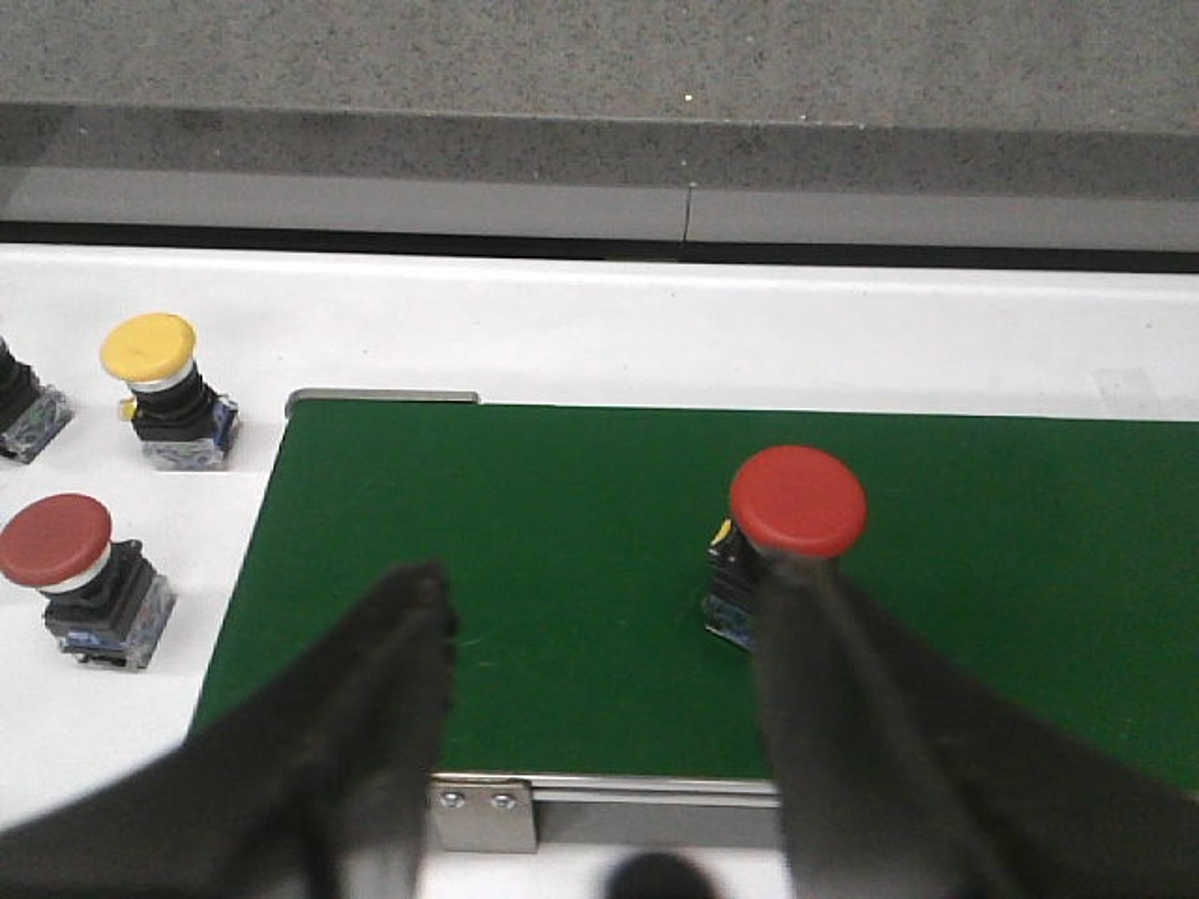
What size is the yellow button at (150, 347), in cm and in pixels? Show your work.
Real size ~ 3.7 cm
Edges: (102, 347), (193, 347)
Size in pixels = 193 - 102 = 91 px
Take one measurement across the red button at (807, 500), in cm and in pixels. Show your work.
Real size ~ 3.9 cm
Edges: (731, 488), (866, 511)
Size in pixels = sqrt((866 - 731)**2 + (511 - 488)**2) = 137 px
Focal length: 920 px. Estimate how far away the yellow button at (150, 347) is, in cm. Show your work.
Distance = focal length * real size / size in pixels = 920 * 3.7 / 91 = 37.4 cm
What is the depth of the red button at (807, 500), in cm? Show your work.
Distance = focal length * real size / size in pixels = 920 * 3.9 / 137 = 26.2 cm
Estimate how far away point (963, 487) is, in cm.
35.6
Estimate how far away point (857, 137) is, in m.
0.464
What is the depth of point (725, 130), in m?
0.463
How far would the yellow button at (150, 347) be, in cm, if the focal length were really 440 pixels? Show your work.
Distance = focal length * real size / size in pixels = 440 * 3.7 / 91 = 17.9 cm
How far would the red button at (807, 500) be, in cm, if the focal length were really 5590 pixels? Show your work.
Distance = focal length * real size / size in pixels = 5590 * 3.9 / 137 = 159.1 cm
